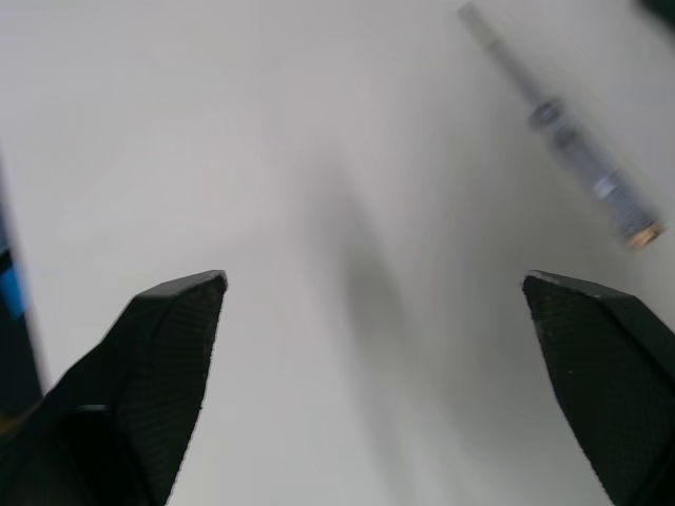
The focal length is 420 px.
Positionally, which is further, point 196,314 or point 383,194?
point 383,194

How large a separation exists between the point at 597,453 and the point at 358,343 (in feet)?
0.338

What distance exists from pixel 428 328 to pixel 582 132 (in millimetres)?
103

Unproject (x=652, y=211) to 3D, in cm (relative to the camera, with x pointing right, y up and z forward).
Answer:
(12.3, 1.6, 16.0)

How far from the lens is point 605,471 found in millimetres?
69

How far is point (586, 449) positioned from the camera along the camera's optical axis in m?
0.075

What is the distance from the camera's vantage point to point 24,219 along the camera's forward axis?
0.694 feet

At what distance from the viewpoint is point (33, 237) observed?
208mm

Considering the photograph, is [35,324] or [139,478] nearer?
[139,478]

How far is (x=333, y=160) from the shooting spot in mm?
186

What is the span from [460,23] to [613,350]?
0.170 metres

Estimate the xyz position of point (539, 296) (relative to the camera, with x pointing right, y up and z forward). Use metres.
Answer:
(0.046, -0.010, 0.095)

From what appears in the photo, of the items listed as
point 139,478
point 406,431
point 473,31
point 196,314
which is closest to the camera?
point 139,478

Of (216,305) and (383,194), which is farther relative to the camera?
(383,194)

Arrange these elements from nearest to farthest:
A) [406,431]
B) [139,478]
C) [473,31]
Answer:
1. [139,478]
2. [406,431]
3. [473,31]

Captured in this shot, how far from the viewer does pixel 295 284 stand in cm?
17.6

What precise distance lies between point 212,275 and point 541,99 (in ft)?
0.513

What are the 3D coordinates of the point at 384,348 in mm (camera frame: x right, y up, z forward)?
(18, -39, 166)

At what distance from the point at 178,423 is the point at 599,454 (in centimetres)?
7.3

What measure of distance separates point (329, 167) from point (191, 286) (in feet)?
0.385

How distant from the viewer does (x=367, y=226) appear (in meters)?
0.178

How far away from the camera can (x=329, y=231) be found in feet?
0.590

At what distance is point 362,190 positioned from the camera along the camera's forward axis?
0.596 feet
